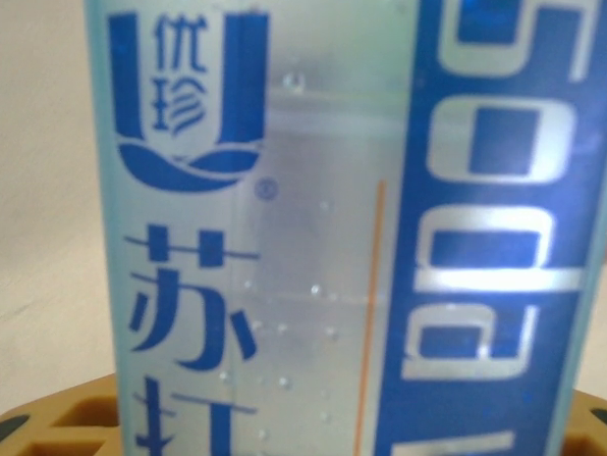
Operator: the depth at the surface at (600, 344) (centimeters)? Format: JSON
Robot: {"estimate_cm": 33.1}
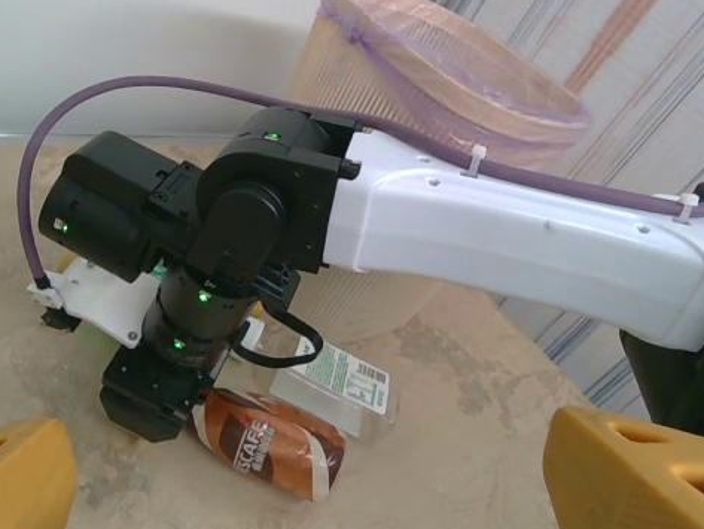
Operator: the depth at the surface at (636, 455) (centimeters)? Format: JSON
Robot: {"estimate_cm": 7.8}
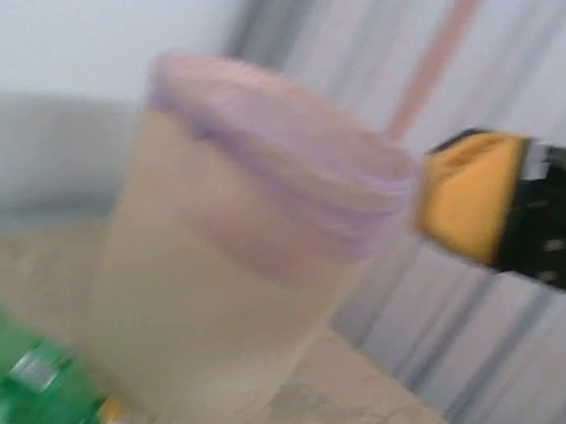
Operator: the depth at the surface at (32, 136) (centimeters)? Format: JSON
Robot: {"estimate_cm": 81.5}
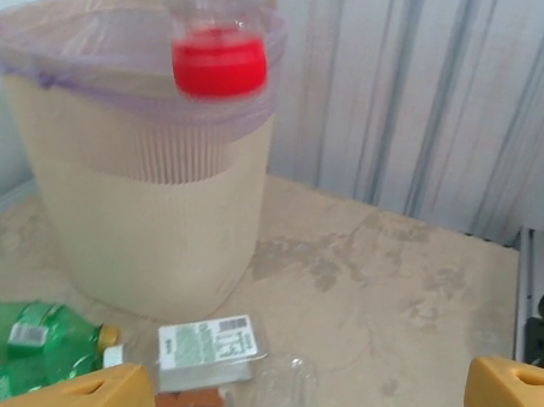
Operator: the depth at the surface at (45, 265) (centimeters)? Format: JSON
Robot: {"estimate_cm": 60.4}
